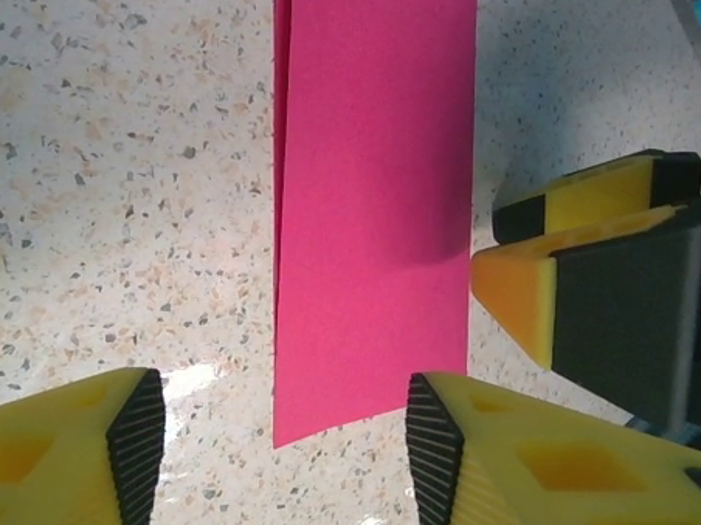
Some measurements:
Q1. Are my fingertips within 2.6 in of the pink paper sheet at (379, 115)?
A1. Nope.

